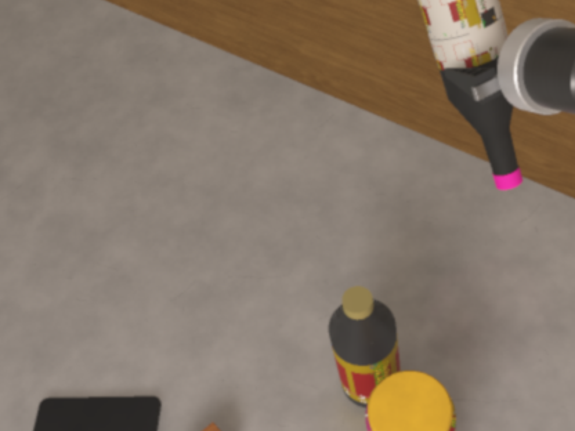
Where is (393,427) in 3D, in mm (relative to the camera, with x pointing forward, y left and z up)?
(769, -100, -200)

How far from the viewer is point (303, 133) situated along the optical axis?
1181mm

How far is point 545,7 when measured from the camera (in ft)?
7.107

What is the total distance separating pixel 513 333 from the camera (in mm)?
952

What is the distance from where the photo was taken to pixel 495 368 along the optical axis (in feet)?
3.055

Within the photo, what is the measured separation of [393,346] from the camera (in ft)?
2.747

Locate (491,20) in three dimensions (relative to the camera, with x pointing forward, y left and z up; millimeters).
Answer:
(806, -199, 191)

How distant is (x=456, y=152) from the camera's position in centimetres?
111.9

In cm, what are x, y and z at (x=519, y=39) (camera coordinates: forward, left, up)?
(72.2, -20.3, 15.5)

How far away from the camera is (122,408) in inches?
38.14

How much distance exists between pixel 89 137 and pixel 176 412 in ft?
1.543

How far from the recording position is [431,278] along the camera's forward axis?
1.012 meters

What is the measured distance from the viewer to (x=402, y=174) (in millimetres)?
1111
